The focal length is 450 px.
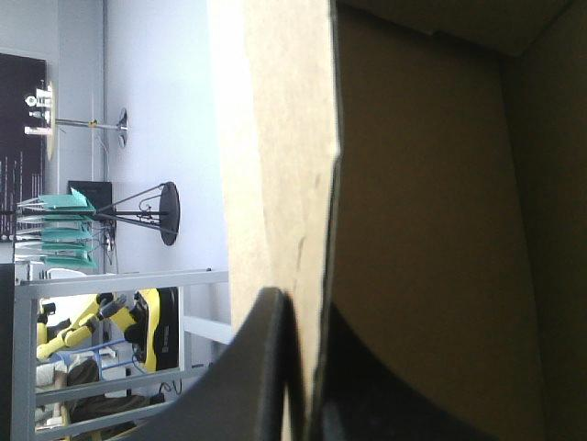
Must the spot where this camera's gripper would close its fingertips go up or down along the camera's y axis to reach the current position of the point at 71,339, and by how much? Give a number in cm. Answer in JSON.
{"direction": "down", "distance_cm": 131.3}

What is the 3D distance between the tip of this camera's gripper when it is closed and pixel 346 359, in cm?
4.1

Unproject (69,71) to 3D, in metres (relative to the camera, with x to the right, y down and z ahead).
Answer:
(-2.602, -1.498, 5.412)

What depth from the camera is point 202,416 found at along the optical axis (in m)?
0.064

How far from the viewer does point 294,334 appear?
3.86 inches

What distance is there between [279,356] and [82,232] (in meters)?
4.897

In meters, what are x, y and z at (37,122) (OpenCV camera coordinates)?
(-2.840, -0.848, 5.157)

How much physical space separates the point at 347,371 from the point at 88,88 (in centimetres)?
611.8

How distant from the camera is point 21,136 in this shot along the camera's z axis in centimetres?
507.2

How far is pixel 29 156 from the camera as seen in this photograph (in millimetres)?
5108

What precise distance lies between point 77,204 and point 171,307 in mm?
1581

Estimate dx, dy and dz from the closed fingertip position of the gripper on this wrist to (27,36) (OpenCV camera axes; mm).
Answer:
(-2953, -1851, 5035)

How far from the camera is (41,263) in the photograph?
4.226m

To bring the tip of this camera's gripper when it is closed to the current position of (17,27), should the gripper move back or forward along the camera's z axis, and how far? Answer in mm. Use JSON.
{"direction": "forward", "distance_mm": 4982}

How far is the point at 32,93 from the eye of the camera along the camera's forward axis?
5.163m

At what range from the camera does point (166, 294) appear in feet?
12.473

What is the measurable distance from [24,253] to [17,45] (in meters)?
2.471

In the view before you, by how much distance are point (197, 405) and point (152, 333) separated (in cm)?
396.4

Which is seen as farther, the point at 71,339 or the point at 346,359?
the point at 71,339

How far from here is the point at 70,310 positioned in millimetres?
4563

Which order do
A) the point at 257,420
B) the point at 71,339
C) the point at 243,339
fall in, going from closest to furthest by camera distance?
the point at 257,420
the point at 243,339
the point at 71,339

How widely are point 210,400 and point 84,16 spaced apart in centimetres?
640.2

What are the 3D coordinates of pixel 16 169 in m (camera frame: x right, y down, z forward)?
(-2.993, -0.313, 5.034)

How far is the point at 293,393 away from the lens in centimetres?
9.7

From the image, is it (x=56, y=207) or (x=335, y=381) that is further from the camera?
(x=56, y=207)

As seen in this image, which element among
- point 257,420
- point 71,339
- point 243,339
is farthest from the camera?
point 71,339

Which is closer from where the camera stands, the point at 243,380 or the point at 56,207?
the point at 243,380
